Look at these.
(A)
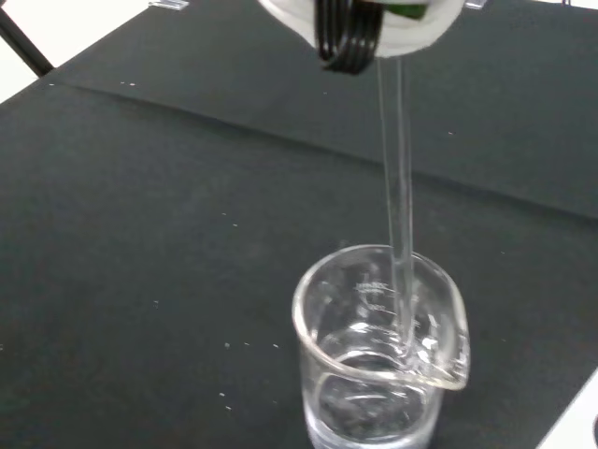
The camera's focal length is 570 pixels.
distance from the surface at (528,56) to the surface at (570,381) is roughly 0.346 m
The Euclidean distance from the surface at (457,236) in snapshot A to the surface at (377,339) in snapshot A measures 0.124 m.
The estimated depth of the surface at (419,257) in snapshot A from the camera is 0.245 m.
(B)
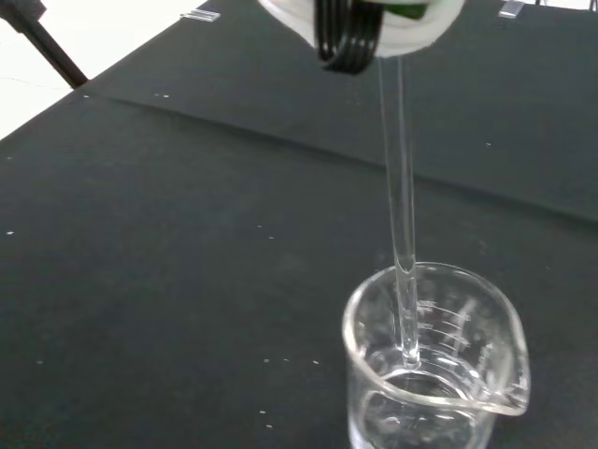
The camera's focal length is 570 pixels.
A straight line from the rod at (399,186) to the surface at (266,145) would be 0.120 m long.
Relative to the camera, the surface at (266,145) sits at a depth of 0.477 m.
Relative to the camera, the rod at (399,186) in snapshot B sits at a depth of 0.428 m.
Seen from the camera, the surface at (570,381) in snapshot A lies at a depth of 0.306 m.
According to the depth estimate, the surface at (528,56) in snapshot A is 0.543 m from the camera.
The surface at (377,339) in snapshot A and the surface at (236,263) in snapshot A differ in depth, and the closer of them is the surface at (377,339) in snapshot A.
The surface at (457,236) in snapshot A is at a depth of 0.384 m.
